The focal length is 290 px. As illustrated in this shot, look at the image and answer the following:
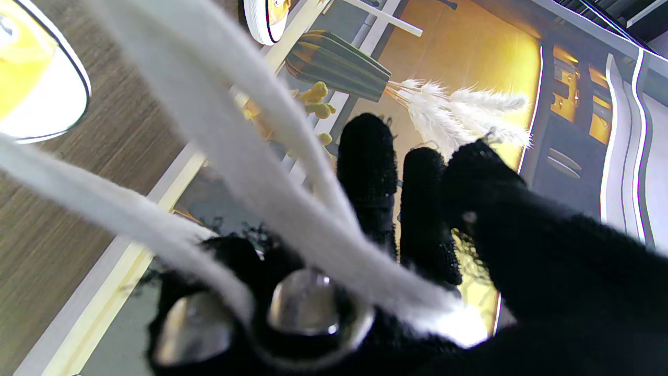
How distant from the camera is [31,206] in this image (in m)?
0.232

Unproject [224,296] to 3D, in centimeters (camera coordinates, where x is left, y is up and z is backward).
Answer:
(2.4, -2.3, -6.3)

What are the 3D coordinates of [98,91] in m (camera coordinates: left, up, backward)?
(0.188, 0.082, -0.228)

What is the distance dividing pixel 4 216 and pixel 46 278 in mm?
97

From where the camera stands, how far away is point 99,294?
1.091 feet

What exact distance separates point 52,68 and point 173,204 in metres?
0.265

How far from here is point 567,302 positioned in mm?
49

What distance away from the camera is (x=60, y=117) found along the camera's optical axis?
157mm

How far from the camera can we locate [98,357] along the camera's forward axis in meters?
0.323

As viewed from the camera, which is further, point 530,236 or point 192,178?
point 192,178

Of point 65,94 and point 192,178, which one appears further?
point 192,178

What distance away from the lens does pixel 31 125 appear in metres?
0.144

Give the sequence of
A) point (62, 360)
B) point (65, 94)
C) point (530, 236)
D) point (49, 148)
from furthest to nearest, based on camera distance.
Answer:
1. point (62, 360)
2. point (49, 148)
3. point (65, 94)
4. point (530, 236)

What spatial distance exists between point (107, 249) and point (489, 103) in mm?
684

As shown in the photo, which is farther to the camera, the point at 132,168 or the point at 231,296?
the point at 132,168

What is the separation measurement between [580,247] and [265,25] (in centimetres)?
45.6

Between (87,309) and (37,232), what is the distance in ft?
0.418

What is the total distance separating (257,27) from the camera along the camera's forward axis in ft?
1.300

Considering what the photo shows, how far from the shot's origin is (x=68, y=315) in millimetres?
314

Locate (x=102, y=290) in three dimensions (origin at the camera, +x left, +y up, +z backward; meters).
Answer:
(0.272, -0.116, -0.335)

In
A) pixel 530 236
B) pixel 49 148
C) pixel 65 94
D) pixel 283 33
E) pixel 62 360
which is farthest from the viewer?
pixel 283 33

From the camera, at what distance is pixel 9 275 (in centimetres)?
24.3

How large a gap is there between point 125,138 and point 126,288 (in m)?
0.189
